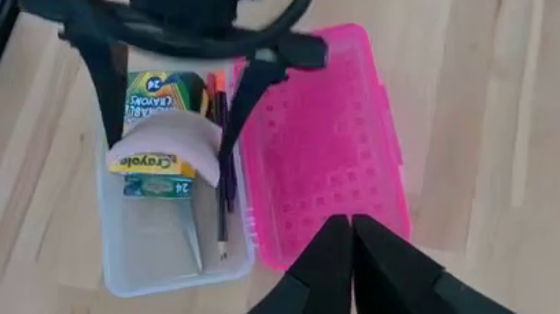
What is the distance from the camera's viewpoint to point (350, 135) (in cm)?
43.0

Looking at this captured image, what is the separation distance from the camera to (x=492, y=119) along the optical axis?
1.399ft

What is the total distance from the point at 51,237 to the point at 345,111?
0.314 meters

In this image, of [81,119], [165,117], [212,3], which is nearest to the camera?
[212,3]

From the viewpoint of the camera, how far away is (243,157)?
0.419 metres

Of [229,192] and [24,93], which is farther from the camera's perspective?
[24,93]

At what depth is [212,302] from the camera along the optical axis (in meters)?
0.415

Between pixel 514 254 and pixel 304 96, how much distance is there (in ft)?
0.815

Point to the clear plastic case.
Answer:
(153, 262)

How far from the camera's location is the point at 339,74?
0.445 metres

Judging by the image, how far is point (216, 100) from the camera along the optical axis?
1.455ft

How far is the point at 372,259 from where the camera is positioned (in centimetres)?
8.0

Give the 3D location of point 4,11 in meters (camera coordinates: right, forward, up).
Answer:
(-0.306, 0.514, 0.162)

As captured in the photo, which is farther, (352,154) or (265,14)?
(265,14)

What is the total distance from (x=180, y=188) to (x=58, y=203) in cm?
13.2

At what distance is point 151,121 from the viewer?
316mm

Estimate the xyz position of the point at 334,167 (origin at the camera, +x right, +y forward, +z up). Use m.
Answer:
(0.053, 0.426, -0.011)

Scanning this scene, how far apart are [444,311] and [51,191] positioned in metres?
0.473
